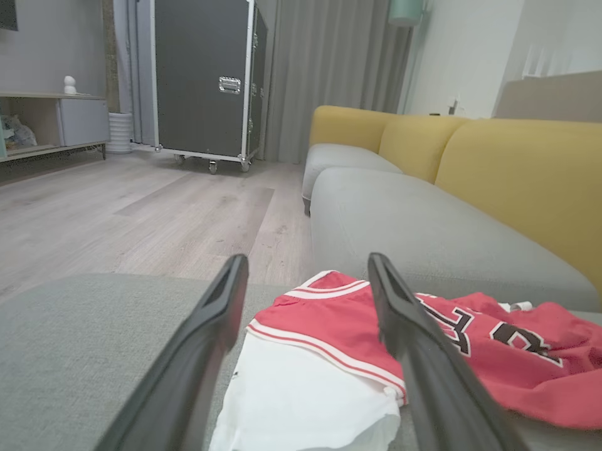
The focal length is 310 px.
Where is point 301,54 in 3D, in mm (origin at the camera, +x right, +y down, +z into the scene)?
(3, -1783, 3232)

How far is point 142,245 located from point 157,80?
5.310 feet

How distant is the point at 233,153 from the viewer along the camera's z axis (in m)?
2.475

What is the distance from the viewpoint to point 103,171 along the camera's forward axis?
220.2 cm

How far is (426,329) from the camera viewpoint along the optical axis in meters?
0.071

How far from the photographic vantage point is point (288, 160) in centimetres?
357.1

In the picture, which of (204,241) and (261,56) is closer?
(204,241)

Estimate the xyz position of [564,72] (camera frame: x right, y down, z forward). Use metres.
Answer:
(1.332, -0.778, 1.497)

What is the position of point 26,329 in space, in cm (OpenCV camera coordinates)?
(-25.7, 9.8, 27.6)

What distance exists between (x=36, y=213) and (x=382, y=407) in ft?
5.745

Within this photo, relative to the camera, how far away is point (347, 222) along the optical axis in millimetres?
780

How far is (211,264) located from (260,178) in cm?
156.0

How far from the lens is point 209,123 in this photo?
2.395 meters

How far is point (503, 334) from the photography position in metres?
0.271

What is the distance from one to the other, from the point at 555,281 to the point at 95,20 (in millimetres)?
3675

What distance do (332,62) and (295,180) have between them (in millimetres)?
1486

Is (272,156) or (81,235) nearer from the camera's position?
(81,235)

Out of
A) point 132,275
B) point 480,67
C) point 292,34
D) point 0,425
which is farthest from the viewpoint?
point 292,34

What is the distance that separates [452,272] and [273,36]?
335.5 centimetres

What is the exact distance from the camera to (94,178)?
2.024 meters

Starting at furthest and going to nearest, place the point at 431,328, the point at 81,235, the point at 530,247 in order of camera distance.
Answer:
the point at 81,235
the point at 530,247
the point at 431,328

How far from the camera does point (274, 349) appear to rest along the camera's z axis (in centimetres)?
27.3

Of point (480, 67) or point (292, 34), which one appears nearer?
point (480, 67)
